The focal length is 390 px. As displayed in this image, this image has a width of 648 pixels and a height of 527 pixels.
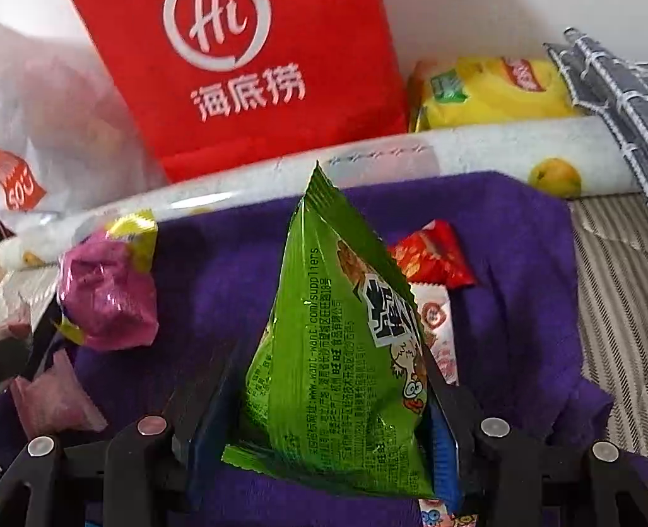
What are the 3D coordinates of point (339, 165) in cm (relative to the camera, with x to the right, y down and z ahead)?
(1.0, -6.3, 24.5)

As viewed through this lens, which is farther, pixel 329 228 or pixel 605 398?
pixel 605 398

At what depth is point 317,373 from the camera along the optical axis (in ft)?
0.249

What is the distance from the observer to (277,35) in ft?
0.745

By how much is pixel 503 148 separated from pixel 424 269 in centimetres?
10.5

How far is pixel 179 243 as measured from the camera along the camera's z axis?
0.897 feet

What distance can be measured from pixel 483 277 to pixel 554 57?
9.56 inches

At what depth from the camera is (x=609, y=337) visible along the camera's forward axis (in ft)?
0.518

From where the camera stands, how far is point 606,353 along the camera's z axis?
0.153 m

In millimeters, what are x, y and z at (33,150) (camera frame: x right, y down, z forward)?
(-272, -103, 276)

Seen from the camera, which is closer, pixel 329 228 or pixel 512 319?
pixel 329 228

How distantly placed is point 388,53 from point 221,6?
0.119 meters

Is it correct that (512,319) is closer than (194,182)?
Yes

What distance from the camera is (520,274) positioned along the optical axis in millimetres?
171

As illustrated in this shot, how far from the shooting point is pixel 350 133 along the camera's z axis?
275 mm

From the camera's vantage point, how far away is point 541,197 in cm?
19.6

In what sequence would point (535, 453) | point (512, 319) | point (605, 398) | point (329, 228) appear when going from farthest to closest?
point (512, 319) > point (605, 398) > point (329, 228) > point (535, 453)

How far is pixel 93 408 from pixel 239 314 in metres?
0.111

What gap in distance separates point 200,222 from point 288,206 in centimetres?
6.8

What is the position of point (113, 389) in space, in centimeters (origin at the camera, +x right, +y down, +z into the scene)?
(-13.5, 8.2, 21.5)

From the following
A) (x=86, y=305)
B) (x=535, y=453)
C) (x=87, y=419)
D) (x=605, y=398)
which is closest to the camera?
(x=535, y=453)

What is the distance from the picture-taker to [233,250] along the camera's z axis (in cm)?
26.6

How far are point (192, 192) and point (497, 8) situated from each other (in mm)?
324
